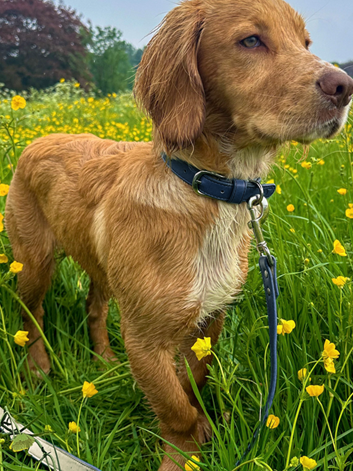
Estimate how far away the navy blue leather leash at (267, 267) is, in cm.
48.9
